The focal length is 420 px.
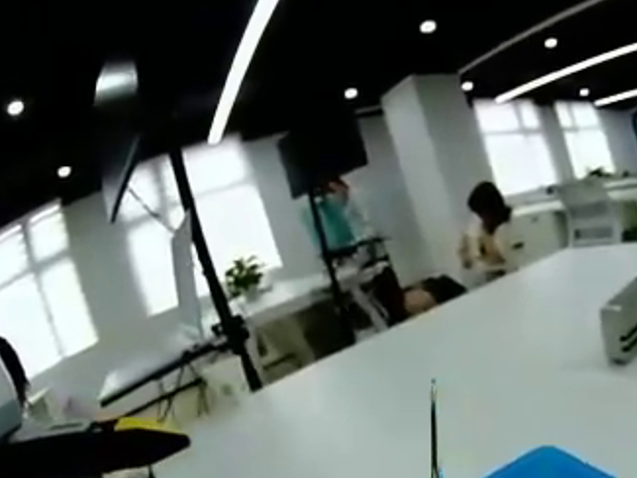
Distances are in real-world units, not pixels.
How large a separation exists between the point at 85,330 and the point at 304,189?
127.98 inches

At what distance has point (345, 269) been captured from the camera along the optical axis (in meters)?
2.414

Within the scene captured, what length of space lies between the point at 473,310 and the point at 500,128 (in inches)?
206.22

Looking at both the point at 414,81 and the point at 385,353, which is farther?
the point at 414,81

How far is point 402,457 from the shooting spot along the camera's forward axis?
1.119ft

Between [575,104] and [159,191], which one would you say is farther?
[575,104]

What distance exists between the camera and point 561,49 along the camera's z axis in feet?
13.196

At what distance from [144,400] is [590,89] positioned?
7.064 meters

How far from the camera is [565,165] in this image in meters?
5.243

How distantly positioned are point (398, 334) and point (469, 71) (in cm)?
462.5

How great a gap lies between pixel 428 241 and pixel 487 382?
4138 mm

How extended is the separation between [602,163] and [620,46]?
2331 mm

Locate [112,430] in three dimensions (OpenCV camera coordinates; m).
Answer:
(-0.131, 0.101, 0.208)

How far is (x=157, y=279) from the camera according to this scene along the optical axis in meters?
4.204

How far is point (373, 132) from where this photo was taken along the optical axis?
16.679 feet

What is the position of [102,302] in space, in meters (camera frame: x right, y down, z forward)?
(-2.341, 0.527, 3.982)

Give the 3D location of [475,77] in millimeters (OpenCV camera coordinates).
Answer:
(1826, -2147, 4761)

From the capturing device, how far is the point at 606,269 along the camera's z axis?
2.342 ft

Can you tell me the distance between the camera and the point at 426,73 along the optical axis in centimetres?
427.0

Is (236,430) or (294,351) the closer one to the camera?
(236,430)

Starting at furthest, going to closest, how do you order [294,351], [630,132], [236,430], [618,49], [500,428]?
1. [630,132]
2. [618,49]
3. [294,351]
4. [236,430]
5. [500,428]

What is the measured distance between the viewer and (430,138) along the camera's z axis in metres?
4.041

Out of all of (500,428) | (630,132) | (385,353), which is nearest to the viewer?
(500,428)
